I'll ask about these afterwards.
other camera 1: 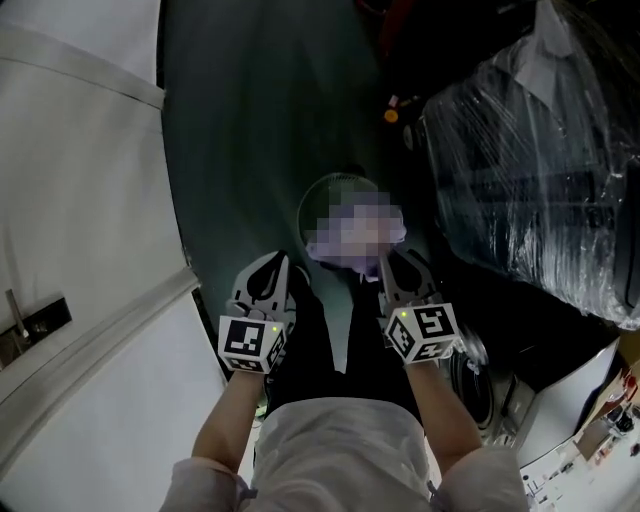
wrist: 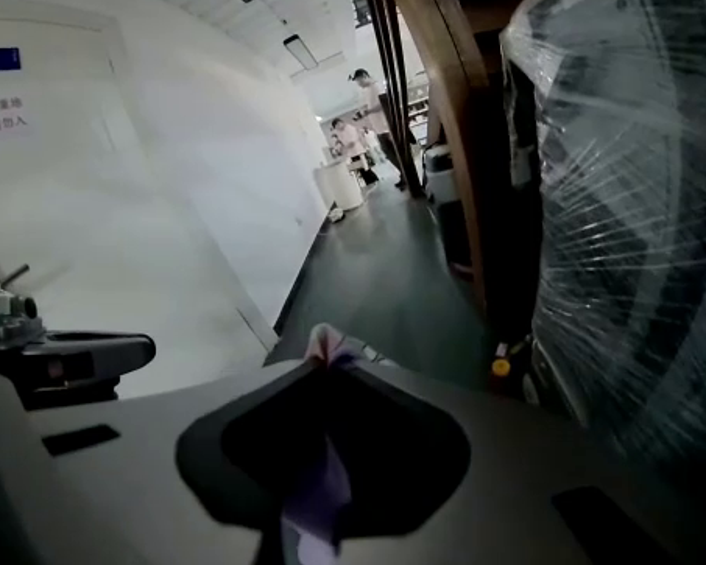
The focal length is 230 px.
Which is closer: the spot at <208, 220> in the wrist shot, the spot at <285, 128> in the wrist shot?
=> The spot at <208, 220> in the wrist shot
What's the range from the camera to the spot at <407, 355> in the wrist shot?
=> 3.4ft
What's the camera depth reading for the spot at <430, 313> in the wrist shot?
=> 3.9ft
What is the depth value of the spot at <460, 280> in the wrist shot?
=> 4.3ft
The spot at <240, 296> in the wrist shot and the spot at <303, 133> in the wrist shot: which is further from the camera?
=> The spot at <303, 133> in the wrist shot
